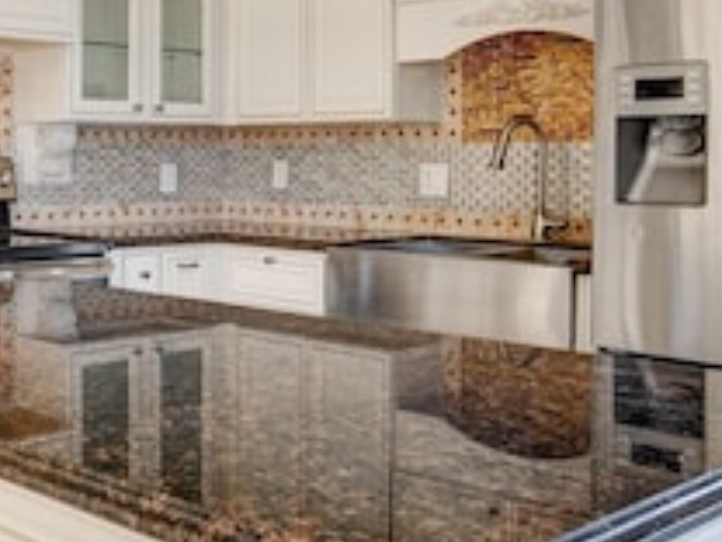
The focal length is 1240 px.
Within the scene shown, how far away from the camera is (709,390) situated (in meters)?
1.69

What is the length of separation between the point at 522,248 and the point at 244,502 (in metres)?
3.27

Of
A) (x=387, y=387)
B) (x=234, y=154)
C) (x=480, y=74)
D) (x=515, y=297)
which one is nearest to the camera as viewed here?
(x=387, y=387)

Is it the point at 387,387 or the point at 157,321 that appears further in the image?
the point at 157,321

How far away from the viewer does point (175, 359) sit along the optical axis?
1.76 m

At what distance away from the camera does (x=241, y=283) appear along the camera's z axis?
4.56 m

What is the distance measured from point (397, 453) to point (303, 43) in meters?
3.53

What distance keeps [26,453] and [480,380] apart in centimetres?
72

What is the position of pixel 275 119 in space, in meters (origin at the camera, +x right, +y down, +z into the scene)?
(-0.33, -0.58, 4.81)

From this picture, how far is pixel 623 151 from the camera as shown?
129 inches

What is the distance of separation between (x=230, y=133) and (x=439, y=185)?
3.65 ft

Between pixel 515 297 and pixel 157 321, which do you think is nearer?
pixel 157 321

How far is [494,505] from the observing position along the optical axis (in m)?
1.13

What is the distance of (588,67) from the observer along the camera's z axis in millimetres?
4304

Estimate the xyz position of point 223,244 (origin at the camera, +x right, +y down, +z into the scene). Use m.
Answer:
(-0.50, -0.09, 4.56)

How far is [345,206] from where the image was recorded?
16.4ft

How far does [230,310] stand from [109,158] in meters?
2.79

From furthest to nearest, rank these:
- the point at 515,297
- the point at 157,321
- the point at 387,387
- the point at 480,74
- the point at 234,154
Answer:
1. the point at 234,154
2. the point at 480,74
3. the point at 515,297
4. the point at 157,321
5. the point at 387,387

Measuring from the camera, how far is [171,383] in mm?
1589

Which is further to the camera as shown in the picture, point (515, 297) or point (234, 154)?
point (234, 154)

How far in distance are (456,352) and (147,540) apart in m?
0.88

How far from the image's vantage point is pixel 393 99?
14.6 ft

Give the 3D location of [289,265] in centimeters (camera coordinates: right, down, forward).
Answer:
(-25, -2, 440)
